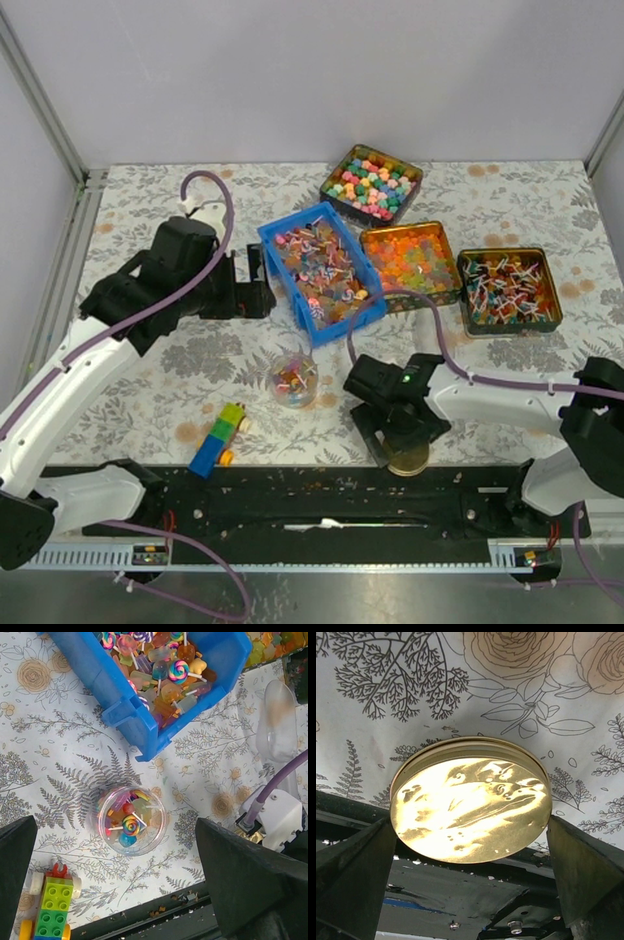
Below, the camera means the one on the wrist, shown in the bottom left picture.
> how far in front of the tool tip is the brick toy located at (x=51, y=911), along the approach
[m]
0.014 metres.
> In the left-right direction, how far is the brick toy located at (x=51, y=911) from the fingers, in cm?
Left: 7.5 centimetres.
